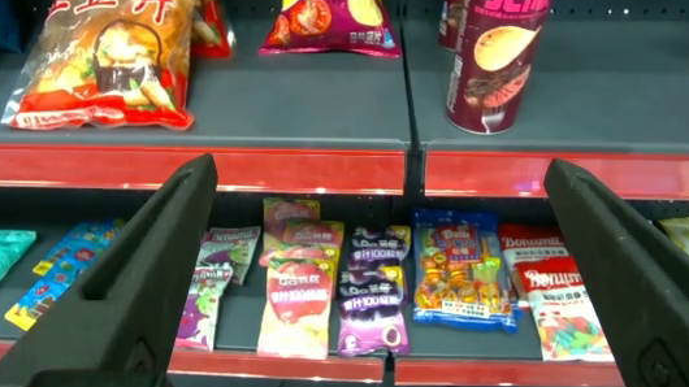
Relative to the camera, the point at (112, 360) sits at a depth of 2.8 inches.
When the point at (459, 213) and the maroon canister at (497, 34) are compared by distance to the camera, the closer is the maroon canister at (497, 34).
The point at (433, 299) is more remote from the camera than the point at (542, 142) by 12.4 inches.
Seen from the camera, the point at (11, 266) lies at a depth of 33.1 inches.
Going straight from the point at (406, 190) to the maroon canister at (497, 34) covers 6.0 inches.
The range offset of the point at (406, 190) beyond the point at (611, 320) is 11.9 inches.
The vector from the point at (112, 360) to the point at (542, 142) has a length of 14.9 inches.
